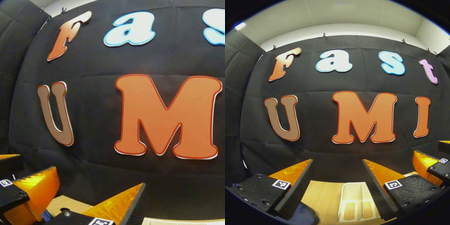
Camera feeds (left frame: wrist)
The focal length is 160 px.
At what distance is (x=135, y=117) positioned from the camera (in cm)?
47.8

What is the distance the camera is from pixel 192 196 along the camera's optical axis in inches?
16.23

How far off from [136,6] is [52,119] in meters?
0.65

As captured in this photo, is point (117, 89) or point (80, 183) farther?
point (80, 183)

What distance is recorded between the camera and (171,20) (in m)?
0.45

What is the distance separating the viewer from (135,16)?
529 mm

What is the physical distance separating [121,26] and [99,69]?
22.7cm

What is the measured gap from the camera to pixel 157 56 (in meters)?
0.45

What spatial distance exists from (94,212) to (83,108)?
0.49 metres

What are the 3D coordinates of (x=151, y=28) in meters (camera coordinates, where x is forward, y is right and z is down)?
(0.481, 0.108, -0.345)

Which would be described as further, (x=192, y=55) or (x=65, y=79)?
(x=65, y=79)

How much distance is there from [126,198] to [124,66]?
0.47 meters

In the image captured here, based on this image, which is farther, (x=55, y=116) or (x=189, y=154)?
(x=55, y=116)

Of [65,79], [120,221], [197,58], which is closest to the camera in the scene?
[120,221]

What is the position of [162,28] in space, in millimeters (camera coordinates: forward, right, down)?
(461, 144, -344)

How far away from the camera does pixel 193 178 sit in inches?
15.98

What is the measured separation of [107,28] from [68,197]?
0.95m

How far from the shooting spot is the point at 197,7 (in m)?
0.41

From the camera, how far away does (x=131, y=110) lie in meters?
0.48

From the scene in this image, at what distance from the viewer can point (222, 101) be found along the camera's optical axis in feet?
1.16

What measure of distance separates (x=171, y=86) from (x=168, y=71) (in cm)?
5.6

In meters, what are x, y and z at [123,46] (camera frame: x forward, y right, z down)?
(0.517, 0.021, -0.262)

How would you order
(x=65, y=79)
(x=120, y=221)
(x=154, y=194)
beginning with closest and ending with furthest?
(x=120, y=221)
(x=154, y=194)
(x=65, y=79)
